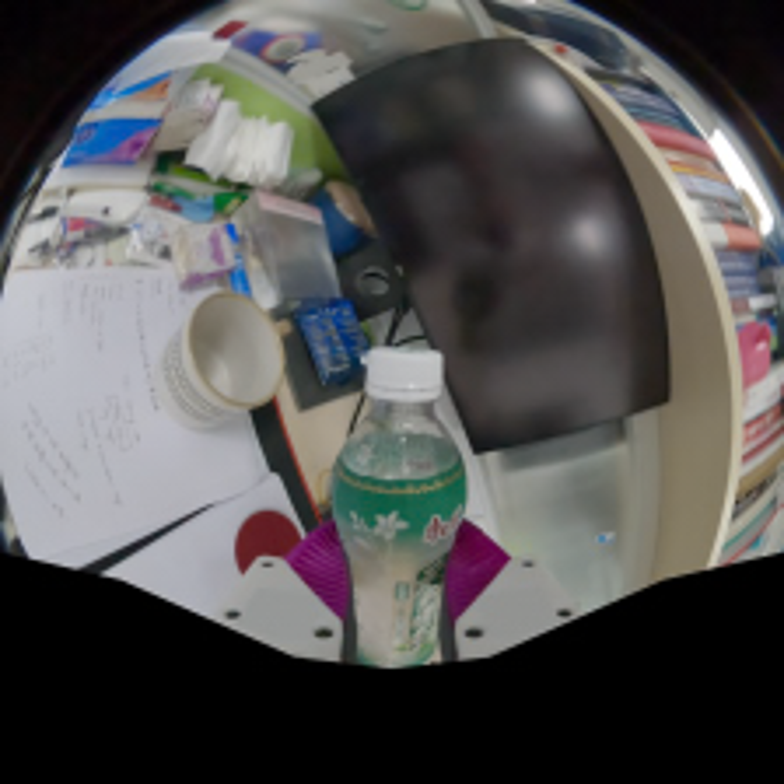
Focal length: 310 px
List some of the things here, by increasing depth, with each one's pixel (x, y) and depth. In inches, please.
1. white paper sheet: [194, 568]; 6.8 in
2. white cup: [225, 362]; 9.9 in
3. black monitor: [519, 236]; 11.3 in
4. blue snack packet: [334, 337]; 15.4 in

